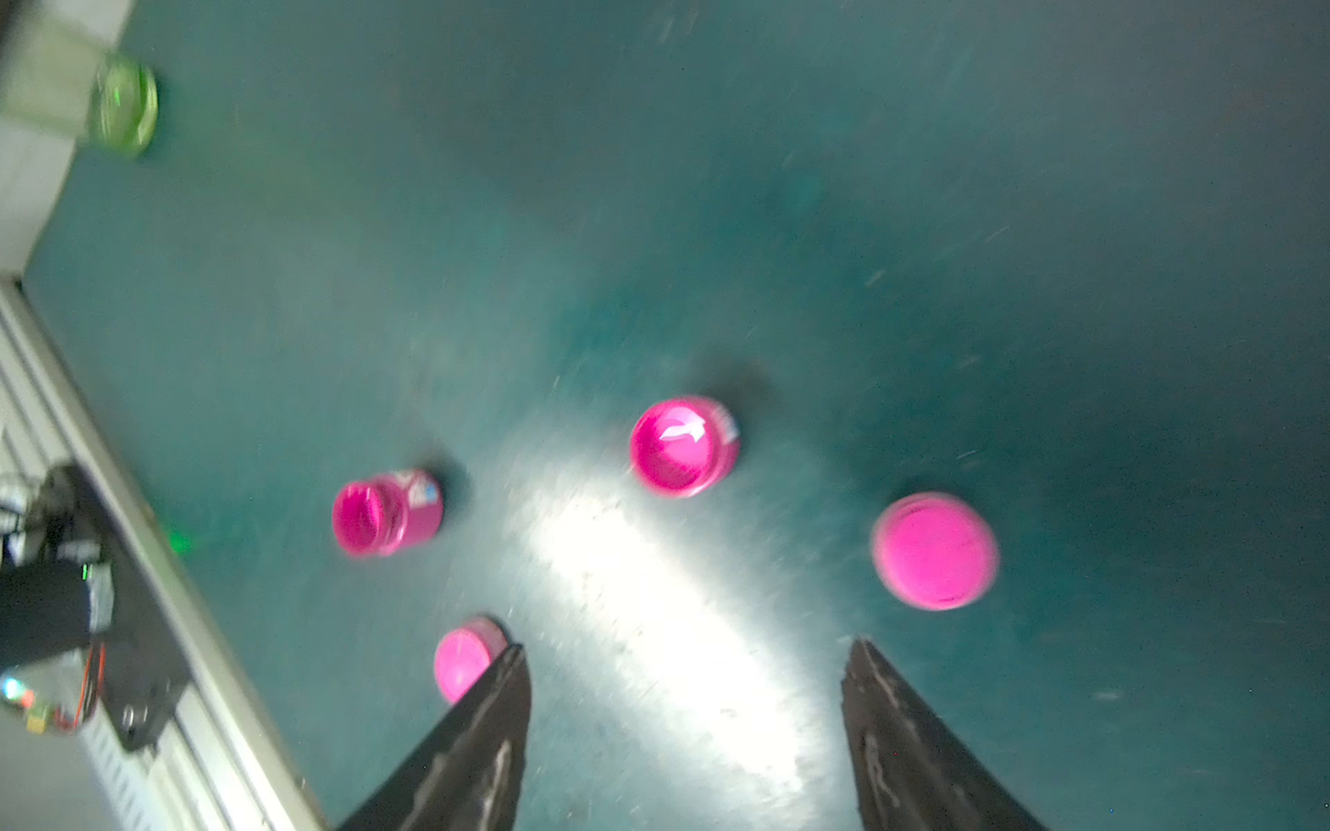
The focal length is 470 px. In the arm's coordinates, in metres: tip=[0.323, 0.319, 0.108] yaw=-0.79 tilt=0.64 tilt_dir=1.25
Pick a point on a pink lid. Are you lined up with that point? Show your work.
Pink lid: pixel (935, 546)
Where the gripper would land if lowered straight down: (756, 570)
Gap right in the image ~ 0.060 m
Gap up in the image ~ 0.014 m
Image right, in the arm's axes = (cos(yaw), sin(yaw)) = (cos(-0.79), sin(-0.79)) = (0.704, -0.710)
Image up, in the arm's axes = (-sin(yaw), cos(yaw)) = (0.710, 0.704)
Move = gap right * image right + gap up * image up = 0.060 * (0.704, -0.710) + 0.014 * (0.710, 0.704) = (0.052, -0.033) m
New position = tip + move = (0.323, 0.319) + (0.052, -0.033) = (0.375, 0.286) m
Distance to move = sqrt(0.052**2 + (-0.033)**2) = 0.062 m
Lined up (within 0.02 m)? 0.062 >= 0.02, so no
